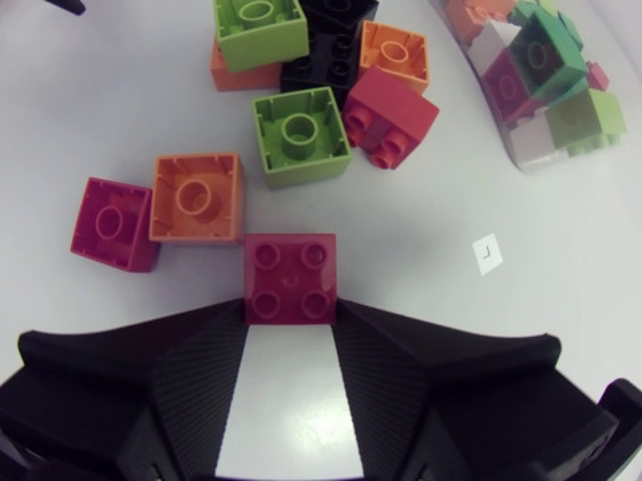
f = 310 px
gripper opening for the dark red brick @ (290, 273):
3 cm
distance the dark red brick @ (290, 273) to the orange brick @ (197, 199):
5 cm
